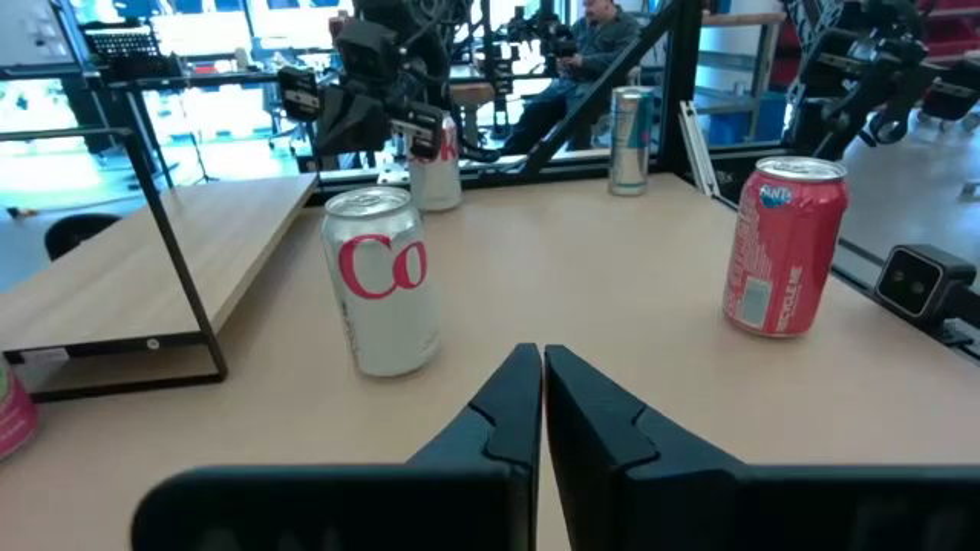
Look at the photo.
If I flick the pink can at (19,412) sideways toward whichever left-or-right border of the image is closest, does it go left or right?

left

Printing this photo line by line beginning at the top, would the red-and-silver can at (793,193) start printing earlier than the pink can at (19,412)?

yes

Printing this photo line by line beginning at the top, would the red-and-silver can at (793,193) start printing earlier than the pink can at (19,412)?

yes

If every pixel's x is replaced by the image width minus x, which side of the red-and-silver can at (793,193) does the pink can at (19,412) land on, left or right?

right

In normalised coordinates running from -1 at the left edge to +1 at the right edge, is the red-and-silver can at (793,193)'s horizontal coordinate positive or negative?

positive

